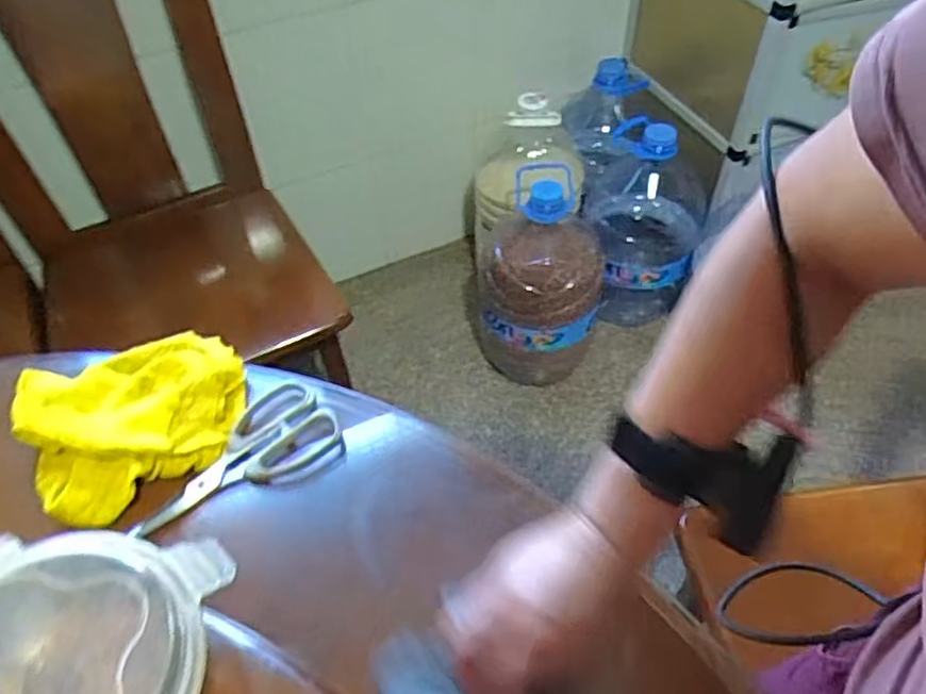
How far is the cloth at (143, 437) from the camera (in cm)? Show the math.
Edges: (11, 434), (245, 379)
Actual span ≈ 19.6 cm
Span in the image = √((245 − 11)² + (434 − 379)²) = 240 px
Focal length ≈ 690 px
Depth = focal length × actual span ÷ span in the image = 690 × 19.6 ÷ 240 = 56.4 cm
